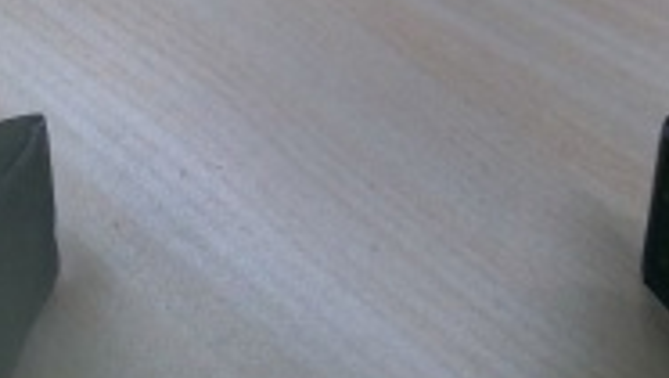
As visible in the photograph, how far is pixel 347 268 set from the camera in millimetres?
110

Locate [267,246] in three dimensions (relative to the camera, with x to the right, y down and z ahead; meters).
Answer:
(-0.010, 0.008, 0.111)

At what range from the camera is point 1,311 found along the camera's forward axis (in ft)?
0.26

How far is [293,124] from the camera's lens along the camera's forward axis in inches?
4.68

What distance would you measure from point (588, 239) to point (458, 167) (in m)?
0.02

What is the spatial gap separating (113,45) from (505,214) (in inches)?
2.61

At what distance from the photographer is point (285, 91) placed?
12.1cm

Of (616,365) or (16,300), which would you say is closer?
(16,300)

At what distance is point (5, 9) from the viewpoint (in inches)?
4.91

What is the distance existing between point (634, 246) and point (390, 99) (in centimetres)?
4.1

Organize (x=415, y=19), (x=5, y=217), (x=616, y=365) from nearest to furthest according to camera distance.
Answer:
(x=5, y=217), (x=616, y=365), (x=415, y=19)

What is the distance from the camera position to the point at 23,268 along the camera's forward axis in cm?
8.4

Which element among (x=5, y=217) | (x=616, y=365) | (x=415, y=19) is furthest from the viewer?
(x=415, y=19)

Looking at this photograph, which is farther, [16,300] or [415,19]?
[415,19]

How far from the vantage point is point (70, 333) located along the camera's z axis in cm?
10.4

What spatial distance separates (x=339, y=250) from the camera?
0.11 m

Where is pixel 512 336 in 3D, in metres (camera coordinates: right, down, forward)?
(0.023, 0.019, 0.108)

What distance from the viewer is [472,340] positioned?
10.8cm

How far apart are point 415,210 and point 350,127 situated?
16 mm

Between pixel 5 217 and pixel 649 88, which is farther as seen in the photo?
pixel 649 88

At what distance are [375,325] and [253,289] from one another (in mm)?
17

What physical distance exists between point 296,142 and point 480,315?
0.118ft

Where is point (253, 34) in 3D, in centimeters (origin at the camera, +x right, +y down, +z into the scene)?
(-1.3, -2.5, 12.5)
